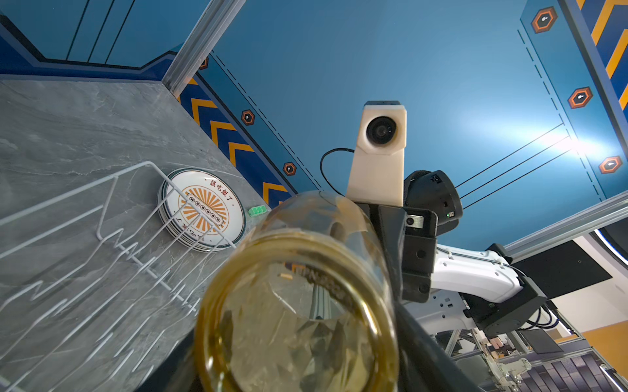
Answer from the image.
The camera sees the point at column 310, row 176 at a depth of 72 cm.
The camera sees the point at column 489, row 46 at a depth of 52 cm.
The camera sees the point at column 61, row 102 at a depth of 38 cm.
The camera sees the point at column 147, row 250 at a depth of 36 cm.
